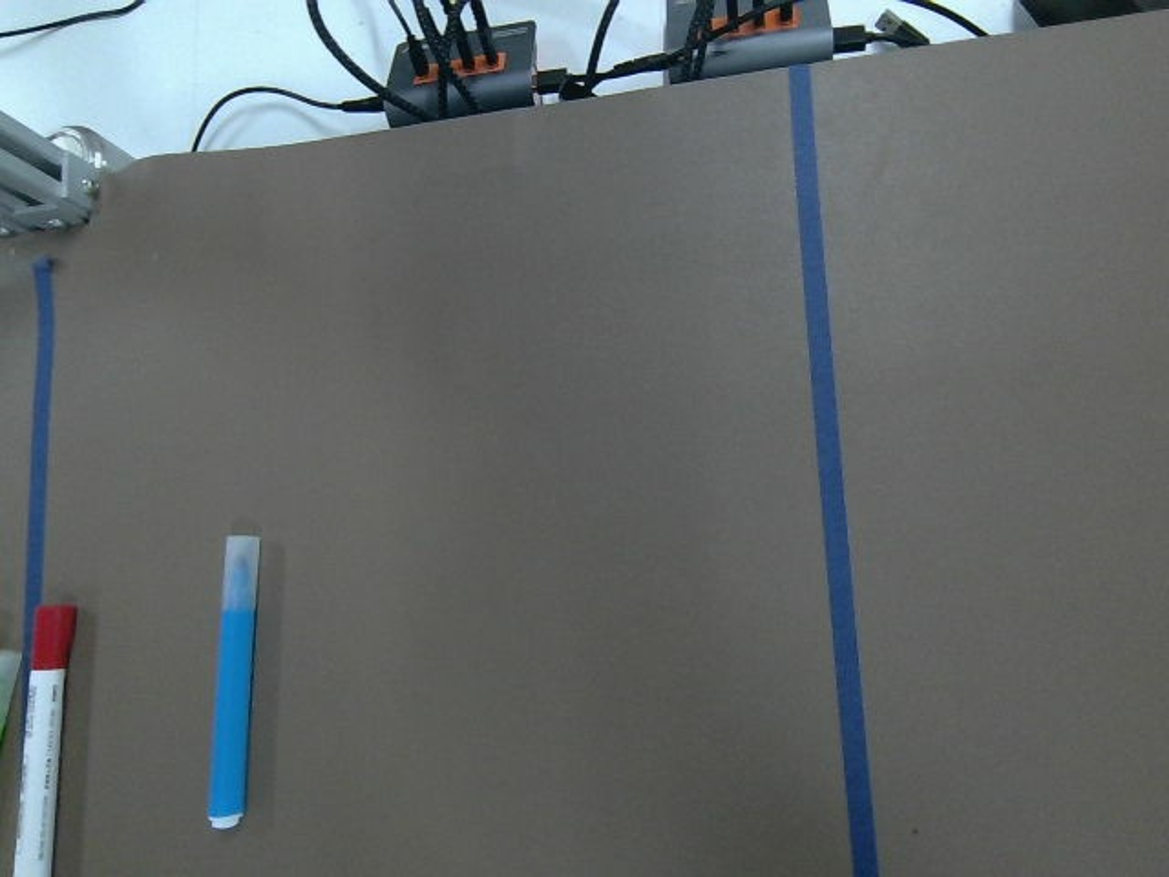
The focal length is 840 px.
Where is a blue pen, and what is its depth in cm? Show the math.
Location: (242, 561)
Opposite edges: (225, 829), (241, 535)
Span in the image = sqrt((241 - 225)^2 + (829 - 535)^2) = 294 px
Physical span: about 13.4 cm
Depth = focal length * physical span / span in the image = 840 * 13.4 / 294 = 38.3 cm
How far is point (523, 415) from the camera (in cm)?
40.0
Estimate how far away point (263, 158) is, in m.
0.445
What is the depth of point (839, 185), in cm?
38.9
